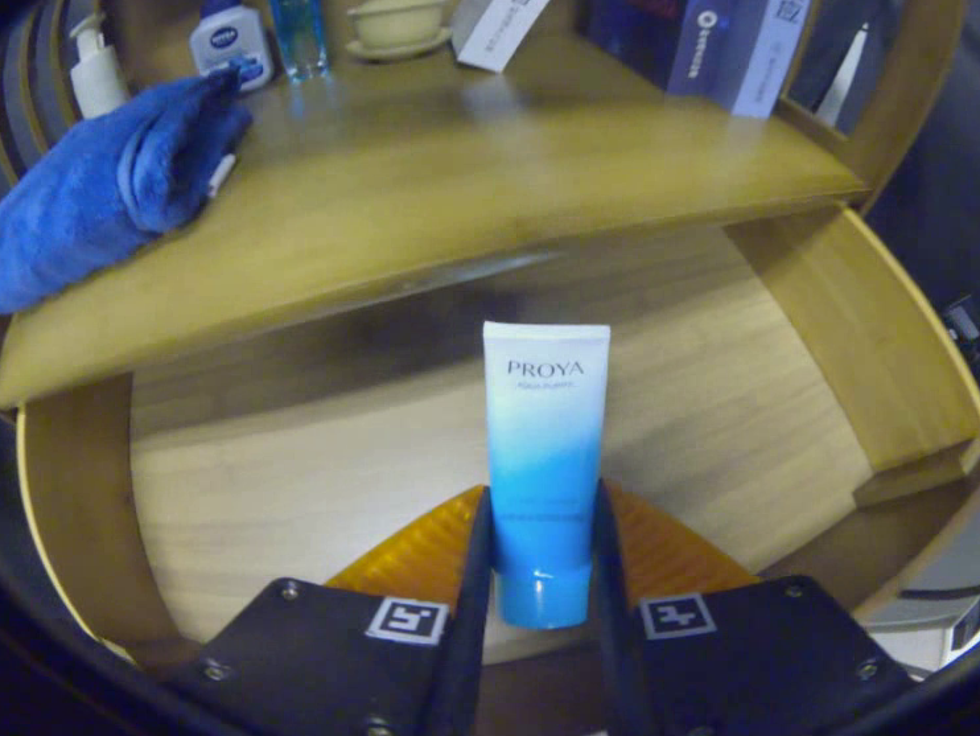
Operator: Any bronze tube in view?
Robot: No.
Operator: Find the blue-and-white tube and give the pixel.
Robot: (x=546, y=457)
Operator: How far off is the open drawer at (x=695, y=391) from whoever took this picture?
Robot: 0.242 metres.
